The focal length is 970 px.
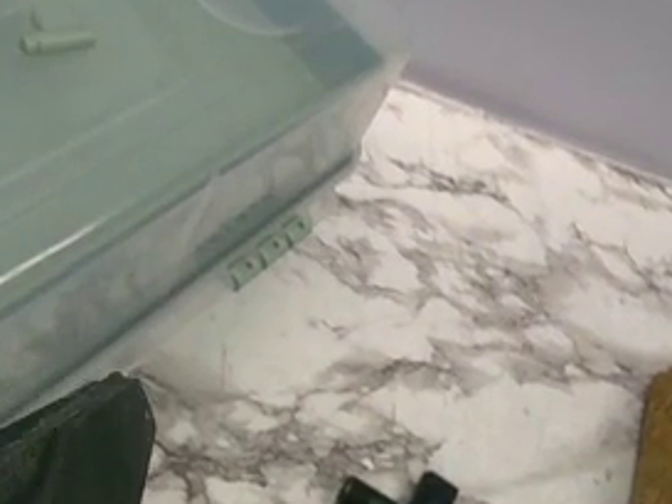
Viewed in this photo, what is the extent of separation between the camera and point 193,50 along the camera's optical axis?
15.43 inches

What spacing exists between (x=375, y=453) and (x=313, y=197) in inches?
6.71

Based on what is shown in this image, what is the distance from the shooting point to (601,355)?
2.296ft

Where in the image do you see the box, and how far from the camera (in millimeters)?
(35, 148), 337 millimeters

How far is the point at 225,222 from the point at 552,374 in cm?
33.1

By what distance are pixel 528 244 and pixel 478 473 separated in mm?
198

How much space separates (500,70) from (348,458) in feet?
1.11

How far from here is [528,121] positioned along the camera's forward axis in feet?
2.59

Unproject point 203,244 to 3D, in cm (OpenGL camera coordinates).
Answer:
(-5.5, 0.3, -42.4)

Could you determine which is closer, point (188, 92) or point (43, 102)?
point (43, 102)

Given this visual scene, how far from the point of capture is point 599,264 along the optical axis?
748 millimetres

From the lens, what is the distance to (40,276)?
0.32m

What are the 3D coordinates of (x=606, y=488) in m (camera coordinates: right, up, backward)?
(0.186, -0.162, -0.641)

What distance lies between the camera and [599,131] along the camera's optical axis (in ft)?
2.63

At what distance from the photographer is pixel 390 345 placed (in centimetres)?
62.3

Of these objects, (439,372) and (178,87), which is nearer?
(178,87)

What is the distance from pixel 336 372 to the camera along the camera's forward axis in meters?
0.59

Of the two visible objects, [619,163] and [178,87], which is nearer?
[178,87]
